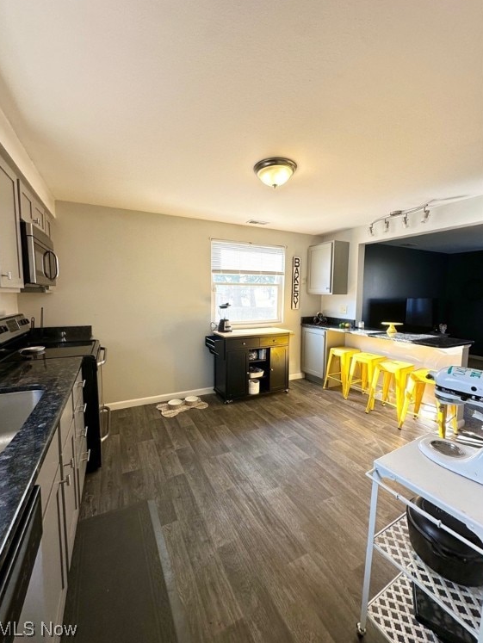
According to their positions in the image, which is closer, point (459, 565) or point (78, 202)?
point (459, 565)

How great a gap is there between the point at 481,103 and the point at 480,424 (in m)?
3.44

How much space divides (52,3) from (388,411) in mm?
4188

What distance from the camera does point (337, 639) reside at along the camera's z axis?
1148 millimetres

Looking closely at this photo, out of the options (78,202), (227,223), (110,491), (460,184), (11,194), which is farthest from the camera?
(227,223)

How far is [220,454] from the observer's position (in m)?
2.41

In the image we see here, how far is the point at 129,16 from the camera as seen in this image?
3.06 ft

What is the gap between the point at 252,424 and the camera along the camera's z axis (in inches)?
117

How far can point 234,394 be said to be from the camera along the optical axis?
3469mm

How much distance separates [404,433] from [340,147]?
9.30 feet

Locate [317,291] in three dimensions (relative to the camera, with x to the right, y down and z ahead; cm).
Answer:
(124, -50, 424)

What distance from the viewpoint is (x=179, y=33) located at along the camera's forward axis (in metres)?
1.00

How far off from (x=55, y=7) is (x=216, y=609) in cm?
256

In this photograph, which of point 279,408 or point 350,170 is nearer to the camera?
point 350,170

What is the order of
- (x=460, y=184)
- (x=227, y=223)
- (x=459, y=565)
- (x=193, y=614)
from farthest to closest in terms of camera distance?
1. (x=227, y=223)
2. (x=460, y=184)
3. (x=193, y=614)
4. (x=459, y=565)

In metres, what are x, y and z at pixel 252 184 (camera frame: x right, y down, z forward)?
(0.10, -1.26, 2.36)

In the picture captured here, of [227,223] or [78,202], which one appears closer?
[78,202]

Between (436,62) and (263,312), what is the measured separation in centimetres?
323

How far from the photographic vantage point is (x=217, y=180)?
89.8 inches

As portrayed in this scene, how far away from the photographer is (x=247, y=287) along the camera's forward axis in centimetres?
396

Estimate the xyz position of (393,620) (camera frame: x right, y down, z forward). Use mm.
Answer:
(680, 1331, 1182)

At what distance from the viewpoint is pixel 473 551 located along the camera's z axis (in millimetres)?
1039

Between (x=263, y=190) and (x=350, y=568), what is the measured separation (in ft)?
9.36
